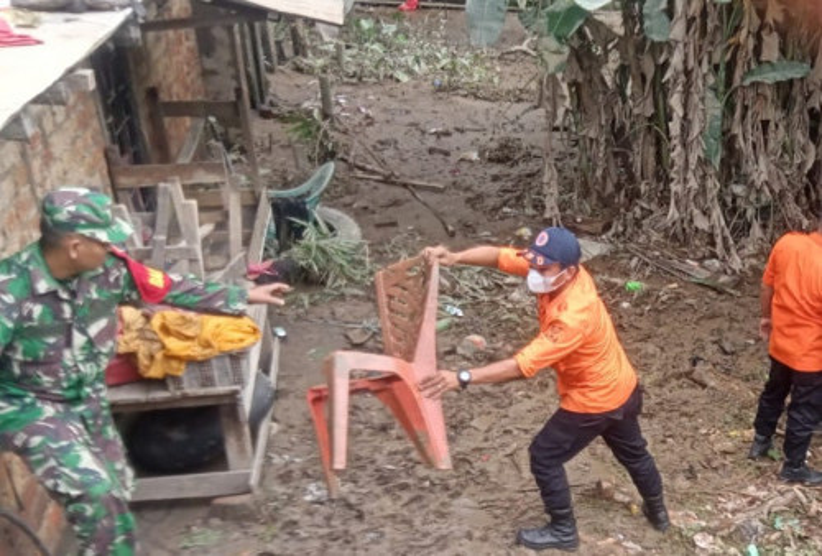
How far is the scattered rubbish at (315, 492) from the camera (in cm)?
487.9
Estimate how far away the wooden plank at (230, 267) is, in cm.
492.2
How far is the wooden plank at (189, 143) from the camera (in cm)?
753.1
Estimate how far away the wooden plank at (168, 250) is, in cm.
474.2
